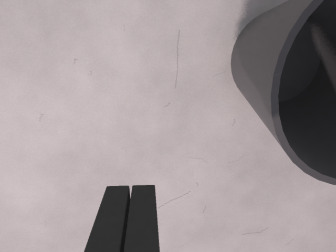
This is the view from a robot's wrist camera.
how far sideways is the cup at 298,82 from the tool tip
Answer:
right by 10.1 centimetres
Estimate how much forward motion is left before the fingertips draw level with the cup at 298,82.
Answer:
~12.5 centimetres
